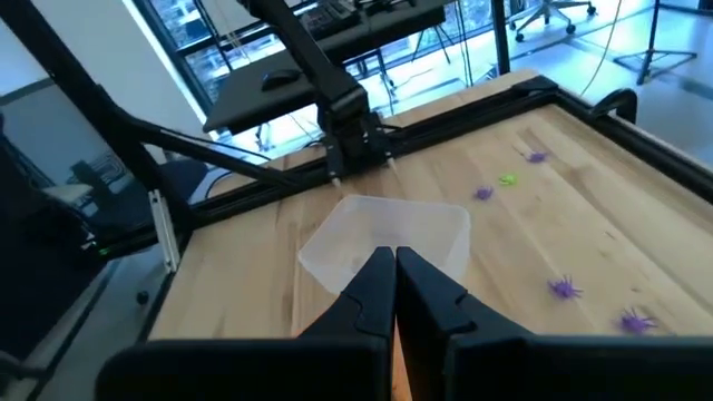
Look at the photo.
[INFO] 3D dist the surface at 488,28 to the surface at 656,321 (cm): 333
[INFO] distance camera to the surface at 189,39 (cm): 319
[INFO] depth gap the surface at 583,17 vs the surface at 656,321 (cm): 263
